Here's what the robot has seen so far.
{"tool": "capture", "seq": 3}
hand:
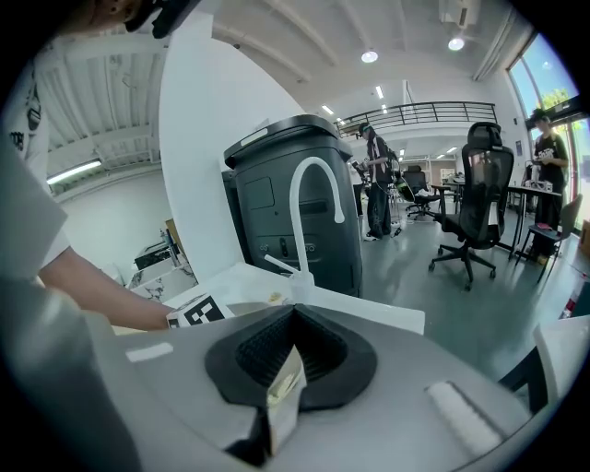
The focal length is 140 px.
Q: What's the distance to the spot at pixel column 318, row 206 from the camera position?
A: 49.3cm
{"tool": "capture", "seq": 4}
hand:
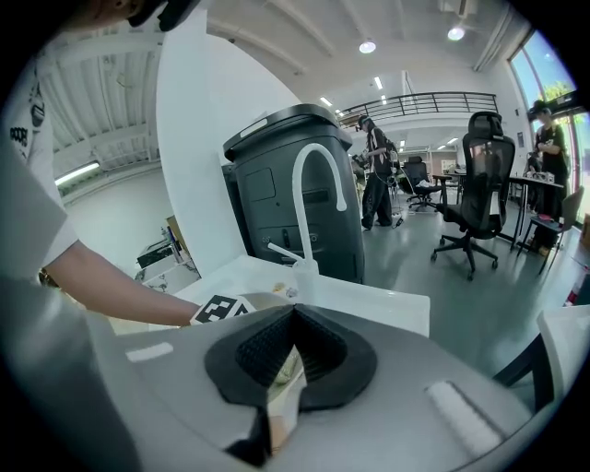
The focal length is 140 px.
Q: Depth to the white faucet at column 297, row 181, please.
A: 22.4cm
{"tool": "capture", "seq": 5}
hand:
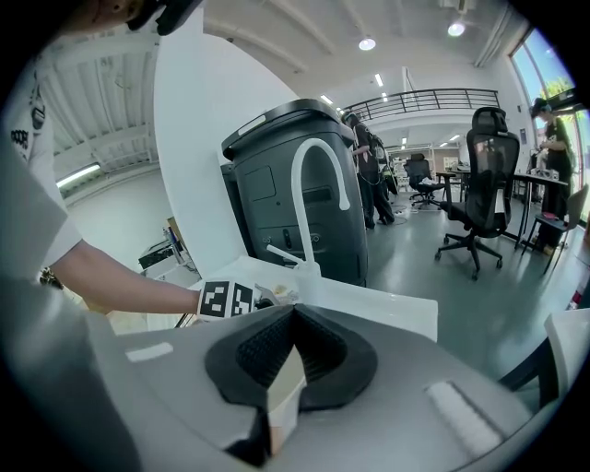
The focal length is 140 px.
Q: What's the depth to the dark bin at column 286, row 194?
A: 50.8cm
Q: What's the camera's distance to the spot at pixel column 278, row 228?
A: 58.8cm
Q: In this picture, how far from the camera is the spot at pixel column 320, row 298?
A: 28.3cm
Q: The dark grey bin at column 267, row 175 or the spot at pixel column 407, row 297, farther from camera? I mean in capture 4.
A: The dark grey bin at column 267, row 175
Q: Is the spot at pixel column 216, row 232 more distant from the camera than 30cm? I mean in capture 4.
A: Yes
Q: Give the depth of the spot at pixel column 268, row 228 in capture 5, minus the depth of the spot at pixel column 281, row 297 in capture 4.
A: 24.3cm
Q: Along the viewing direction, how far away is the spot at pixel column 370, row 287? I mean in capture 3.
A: 116.9cm
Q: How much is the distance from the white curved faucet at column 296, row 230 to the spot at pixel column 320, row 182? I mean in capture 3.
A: 29.4cm
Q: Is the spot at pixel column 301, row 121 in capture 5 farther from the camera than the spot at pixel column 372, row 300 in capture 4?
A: Yes
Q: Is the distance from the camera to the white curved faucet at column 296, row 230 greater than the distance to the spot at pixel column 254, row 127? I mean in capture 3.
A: No
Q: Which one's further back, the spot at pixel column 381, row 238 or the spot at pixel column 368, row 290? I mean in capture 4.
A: The spot at pixel column 381, row 238
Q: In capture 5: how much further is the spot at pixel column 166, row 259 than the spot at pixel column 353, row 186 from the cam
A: 35.8cm
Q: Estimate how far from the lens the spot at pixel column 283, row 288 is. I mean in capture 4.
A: 40.4cm
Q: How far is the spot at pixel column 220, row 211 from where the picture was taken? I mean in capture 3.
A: 57.9cm
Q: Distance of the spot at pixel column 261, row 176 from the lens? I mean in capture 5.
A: 52.4cm
